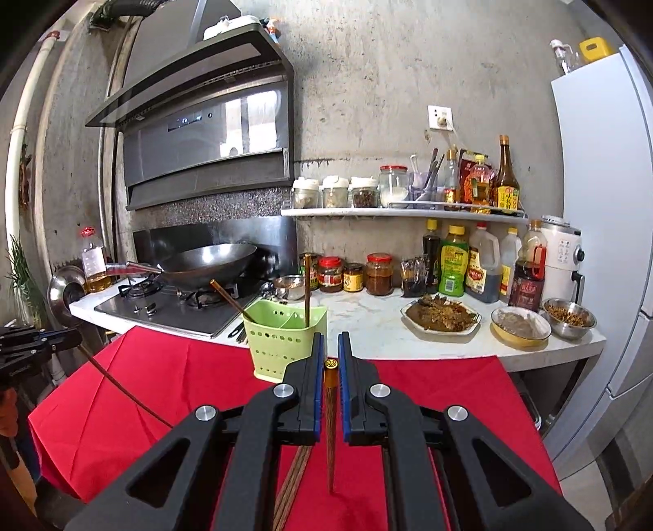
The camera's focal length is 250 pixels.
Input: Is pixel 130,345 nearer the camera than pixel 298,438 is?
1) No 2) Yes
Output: 1
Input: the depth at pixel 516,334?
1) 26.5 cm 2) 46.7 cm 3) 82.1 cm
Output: 2
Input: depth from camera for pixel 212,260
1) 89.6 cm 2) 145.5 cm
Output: 1
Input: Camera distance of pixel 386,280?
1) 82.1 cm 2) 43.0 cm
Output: 1
